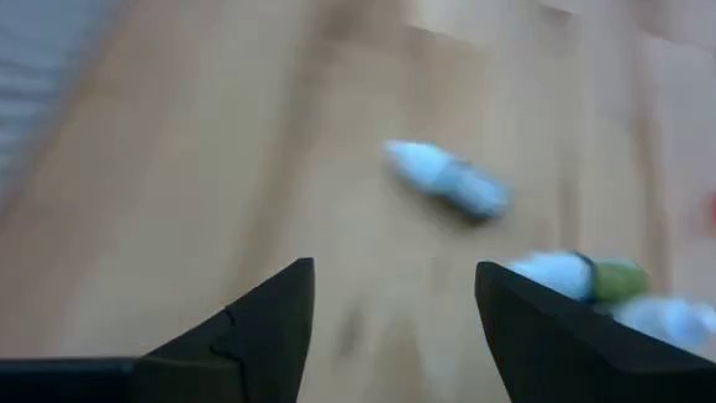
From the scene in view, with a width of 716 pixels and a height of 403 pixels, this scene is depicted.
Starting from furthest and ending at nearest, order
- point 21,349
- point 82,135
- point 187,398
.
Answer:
point 82,135, point 21,349, point 187,398

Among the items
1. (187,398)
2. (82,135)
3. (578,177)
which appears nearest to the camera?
(187,398)

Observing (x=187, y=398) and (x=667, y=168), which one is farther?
(x=667, y=168)

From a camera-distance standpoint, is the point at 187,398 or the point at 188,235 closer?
the point at 187,398

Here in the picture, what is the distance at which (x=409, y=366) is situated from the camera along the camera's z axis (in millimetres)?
137

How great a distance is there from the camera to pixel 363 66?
18.8 cm

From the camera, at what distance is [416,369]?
0.449 feet

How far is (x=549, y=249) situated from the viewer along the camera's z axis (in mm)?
162

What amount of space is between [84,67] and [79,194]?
0.059m

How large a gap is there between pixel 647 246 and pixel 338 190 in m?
0.134

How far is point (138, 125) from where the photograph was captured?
0.524ft

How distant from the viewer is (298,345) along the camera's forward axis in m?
0.088

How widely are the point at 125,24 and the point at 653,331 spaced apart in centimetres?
23.5

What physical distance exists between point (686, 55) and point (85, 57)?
306mm

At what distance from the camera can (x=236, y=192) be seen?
154 millimetres

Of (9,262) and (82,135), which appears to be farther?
(82,135)

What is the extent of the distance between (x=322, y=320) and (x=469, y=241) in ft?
0.214

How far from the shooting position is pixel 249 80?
17.6 centimetres

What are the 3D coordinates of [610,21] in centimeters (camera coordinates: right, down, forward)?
(14.4, -10.2, 22.6)

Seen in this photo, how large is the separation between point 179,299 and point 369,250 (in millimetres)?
69

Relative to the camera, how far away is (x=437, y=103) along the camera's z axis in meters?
0.185

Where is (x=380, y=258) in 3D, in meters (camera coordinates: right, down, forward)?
(0.009, 0.022, 0.151)

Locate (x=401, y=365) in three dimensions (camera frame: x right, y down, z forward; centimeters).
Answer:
(1.5, 5.6, 13.7)
